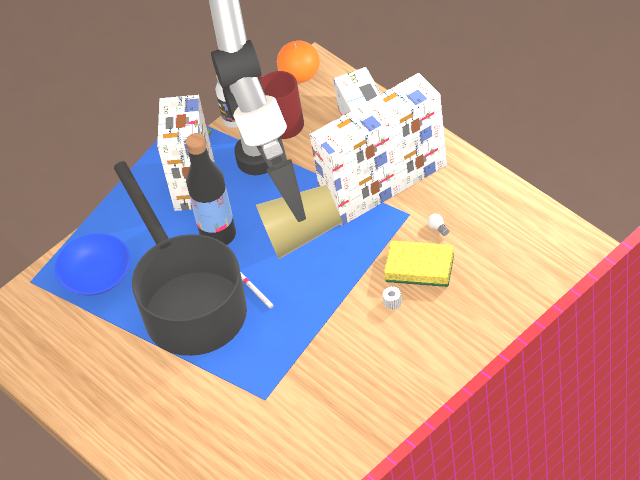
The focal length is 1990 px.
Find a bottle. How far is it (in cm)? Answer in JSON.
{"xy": [208, 193], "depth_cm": 314.1}
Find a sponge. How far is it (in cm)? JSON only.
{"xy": [419, 263], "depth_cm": 314.7}
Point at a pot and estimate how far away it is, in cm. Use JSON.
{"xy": [185, 285], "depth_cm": 320.0}
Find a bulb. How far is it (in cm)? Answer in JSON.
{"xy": [437, 224], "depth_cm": 320.1}
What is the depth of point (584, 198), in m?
4.157
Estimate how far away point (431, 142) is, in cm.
323.6
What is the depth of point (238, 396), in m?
3.059
